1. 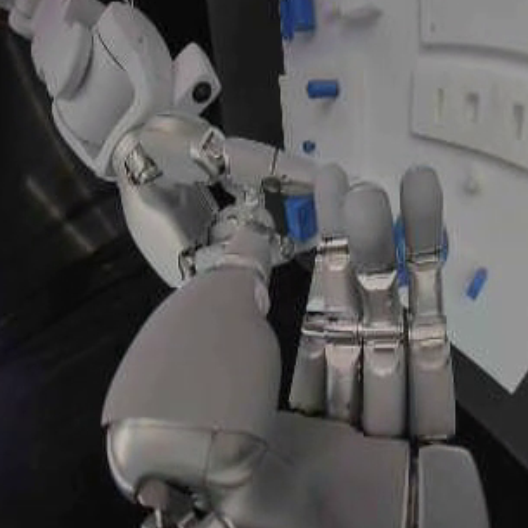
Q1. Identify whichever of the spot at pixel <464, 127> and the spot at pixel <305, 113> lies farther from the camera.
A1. the spot at pixel <305, 113>

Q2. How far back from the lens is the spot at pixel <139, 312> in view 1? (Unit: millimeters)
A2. about 1060 millimetres

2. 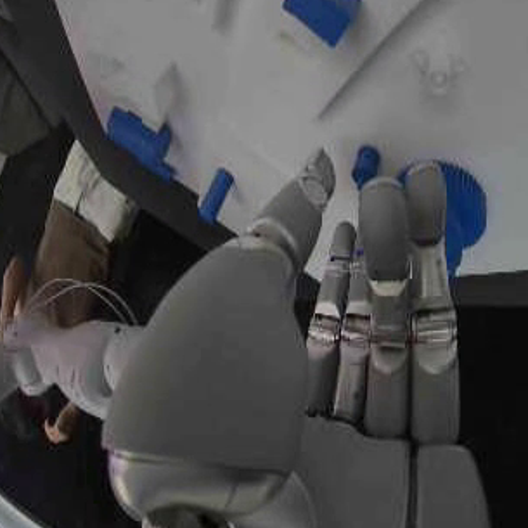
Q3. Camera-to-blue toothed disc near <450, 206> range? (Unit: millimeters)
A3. about 100 millimetres

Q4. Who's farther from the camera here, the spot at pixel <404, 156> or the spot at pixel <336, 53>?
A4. the spot at pixel <404, 156>

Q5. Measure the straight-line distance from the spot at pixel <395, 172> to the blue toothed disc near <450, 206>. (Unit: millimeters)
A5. about 38 millimetres

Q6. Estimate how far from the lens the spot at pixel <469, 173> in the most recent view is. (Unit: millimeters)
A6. about 91 millimetres

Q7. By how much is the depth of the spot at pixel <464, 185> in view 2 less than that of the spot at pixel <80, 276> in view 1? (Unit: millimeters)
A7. 1146 millimetres

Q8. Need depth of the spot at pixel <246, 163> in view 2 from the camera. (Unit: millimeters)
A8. about 174 millimetres

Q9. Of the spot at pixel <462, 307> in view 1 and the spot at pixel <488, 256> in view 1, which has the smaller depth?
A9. the spot at pixel <488, 256> in view 1

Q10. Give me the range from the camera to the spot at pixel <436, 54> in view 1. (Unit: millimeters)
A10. about 128 millimetres

